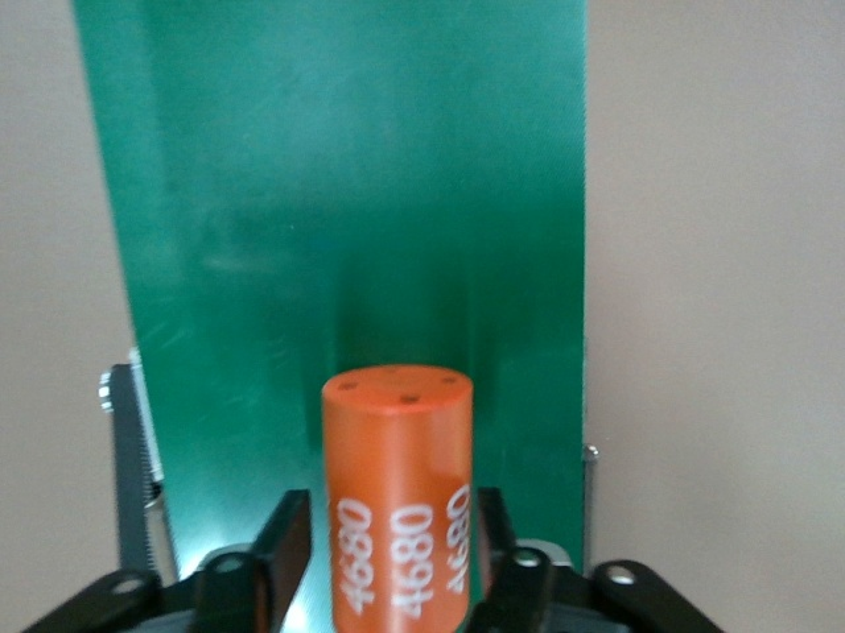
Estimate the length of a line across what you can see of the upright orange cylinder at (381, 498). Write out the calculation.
Real span ≈ 4.0 cm
Edge pixels: (329, 498), (470, 498)
Span in the image = 470 − 329 = 141 px
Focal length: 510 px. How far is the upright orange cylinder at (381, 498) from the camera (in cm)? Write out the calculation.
Distance = focal length × real span ÷ span in the image = 510 × 4.0 ÷ 141 = 14.5 cm
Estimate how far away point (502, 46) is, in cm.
15.6
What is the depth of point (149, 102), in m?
0.147
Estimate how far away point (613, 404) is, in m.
0.265
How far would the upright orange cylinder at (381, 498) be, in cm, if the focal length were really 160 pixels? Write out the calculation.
Distance = focal length × real span ÷ span in the image = 160 × 4.0 ÷ 141 = 4.5 cm
